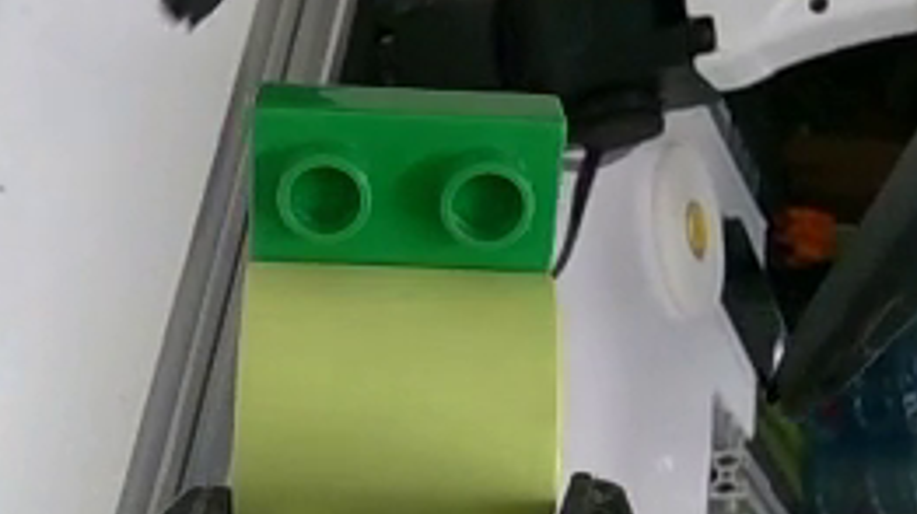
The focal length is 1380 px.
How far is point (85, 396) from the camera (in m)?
0.433
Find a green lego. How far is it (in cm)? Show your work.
Pixel: (397, 176)
Edge pixels: (254, 171), (555, 185)
Size in pixels = sqrt((555 - 254)^2 + (185 - 171)^2) = 301 px
Actual size: about 3.1 cm
Distance from the camera = focal length * actual size / size in pixels = 1380 * 3.1 / 301 = 14.2 cm
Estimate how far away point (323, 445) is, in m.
0.135
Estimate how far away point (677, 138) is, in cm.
95.9
